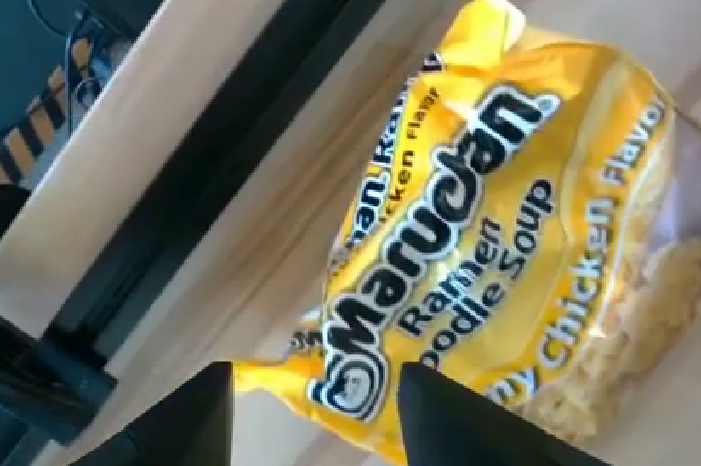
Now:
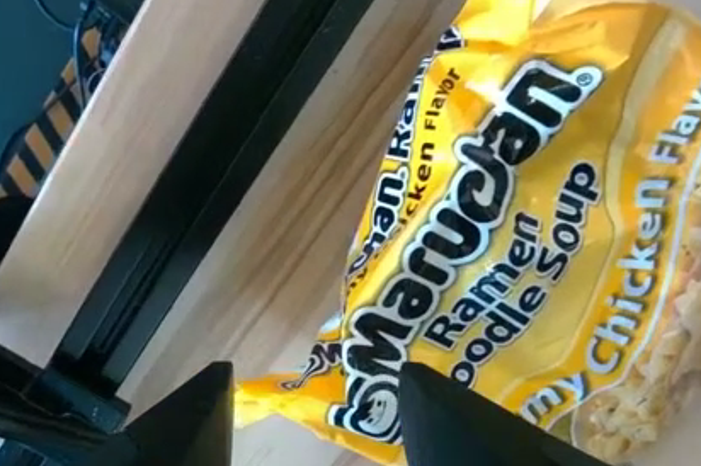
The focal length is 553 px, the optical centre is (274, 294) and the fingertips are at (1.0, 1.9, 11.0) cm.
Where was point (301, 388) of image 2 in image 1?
[284, 364]
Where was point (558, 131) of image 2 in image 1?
[521, 148]
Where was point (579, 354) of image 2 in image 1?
[532, 350]
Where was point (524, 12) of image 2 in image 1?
[497, 44]
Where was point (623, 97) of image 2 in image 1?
[577, 124]
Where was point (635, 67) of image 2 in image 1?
[588, 98]
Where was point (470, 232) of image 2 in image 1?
[442, 230]
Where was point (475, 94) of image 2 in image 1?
[452, 110]
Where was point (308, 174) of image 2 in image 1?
[295, 181]
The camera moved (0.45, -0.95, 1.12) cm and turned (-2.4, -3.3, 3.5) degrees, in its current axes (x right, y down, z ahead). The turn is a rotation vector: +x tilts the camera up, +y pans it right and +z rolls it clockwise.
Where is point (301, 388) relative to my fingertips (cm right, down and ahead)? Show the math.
In image 1: (284, 364)
Lens distortion: small
Corrected for the turn = (284, 364) rotated by (2.4, 3.3, -3.5) degrees = (319, 339)
Disparity in y = 339 − 388 = -49 px
Pixels from centre = 339 − 294 = 45 px
Depth = (focal length × move down − pixels from centre × move ahead) ÷ disparity = (553 × (-0.95) − 45 × 1.12) ÷ (-49) = (-525.35 − 50.4) ÷ (-49) = -575.75 ÷ (-49) = 11.8 cm
Right of the camera = (x − centre x) × depth ÷ focal length = (301 − 274) × 11.8 ÷ 553 = 0.6 cm
Down from the camera = (y − centre y) × depth ÷ focal length = (388 − 294) × 11.8 ÷ 553 = 2.0 cm
Offset = (right, down, depth) − fingertips = (0.6, 2.0, 11.8) − (1.0, 1.9, 11.0) = (-0.4, 0.1, 0.8) cm
Would closing now pinch that exact spot? maybe
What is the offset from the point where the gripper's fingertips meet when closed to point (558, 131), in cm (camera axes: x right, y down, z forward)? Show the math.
In image 1: (521, 148)
Lens distortion: small
Corrected for the turn = (521, 148) rotated by (2.4, 3.3, -3.5) degrees = (553, 102)
Disparity in y = 102 − 131 = -29 px
Pixels from centre = 102 − 294 = -192 px
Depth = (focal length × move down − pixels from centre × move ahead) ÷ disparity = (553 × (-0.95) − (-192) × 1.12) ÷ (-29) = (-525.35 − (-215.04)) ÷ (-29) = -310.31 ÷ (-29) = 10.7 cm
Right of the camera = (x − centre x) × depth ÷ focal length = (558 − 274) × 10.7 ÷ 553 = 5.5 cm
Down from the camera = (y − centre y) × depth ÷ focal length = (131 − 294) × 10.7 ÷ 553 = -3.2 cm
Offset = (right, down, depth) − fingertips = (5.5, -3.2, 10.7) − (1.0, 1.9, 11.0) = (4.5, -5.1, -0.3) cm
Would closing now pinch that exact spot? no
